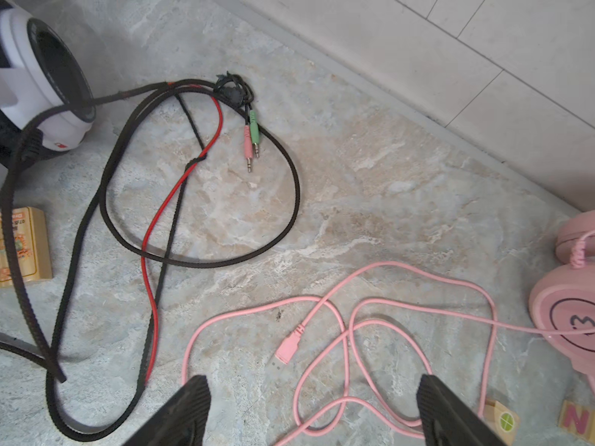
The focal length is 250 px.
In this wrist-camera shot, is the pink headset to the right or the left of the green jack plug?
right
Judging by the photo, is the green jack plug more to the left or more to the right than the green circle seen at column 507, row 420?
left
